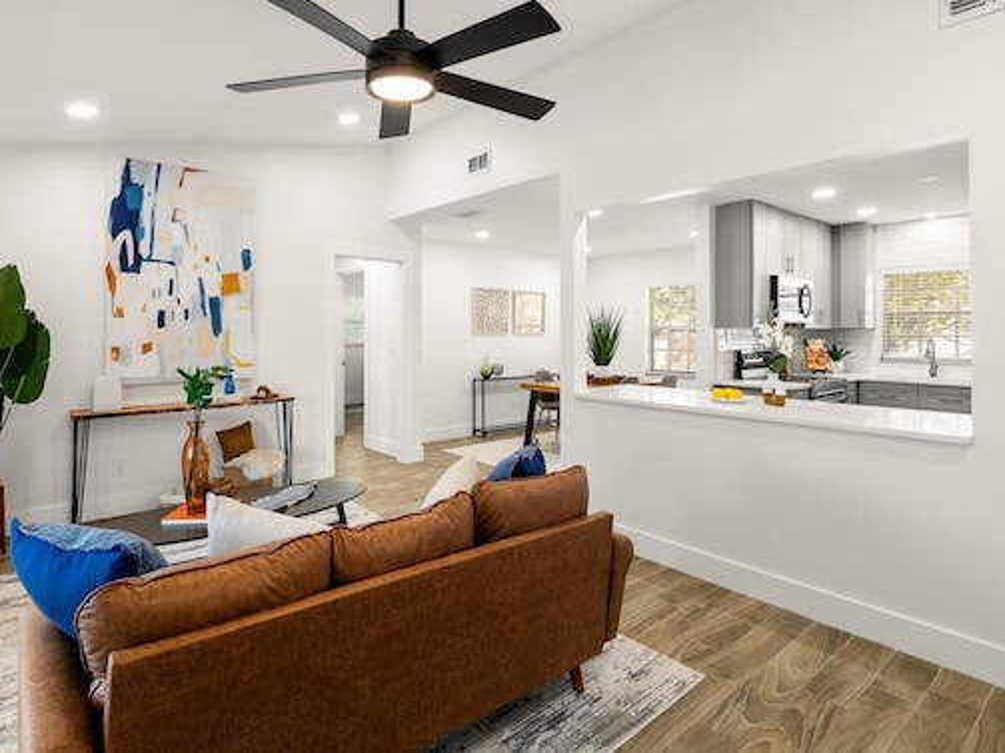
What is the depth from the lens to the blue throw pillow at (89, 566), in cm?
152.8
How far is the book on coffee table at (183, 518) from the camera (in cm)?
298.0
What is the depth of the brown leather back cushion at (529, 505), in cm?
213.1
